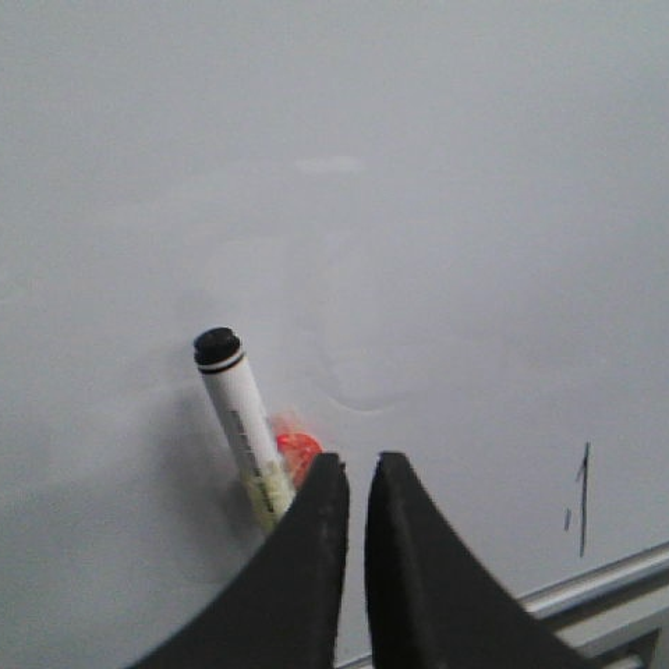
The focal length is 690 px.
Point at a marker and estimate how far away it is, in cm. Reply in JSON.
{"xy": [219, 356], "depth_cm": 21.5}
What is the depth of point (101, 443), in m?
0.224
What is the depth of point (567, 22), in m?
0.237
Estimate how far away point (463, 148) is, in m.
0.238
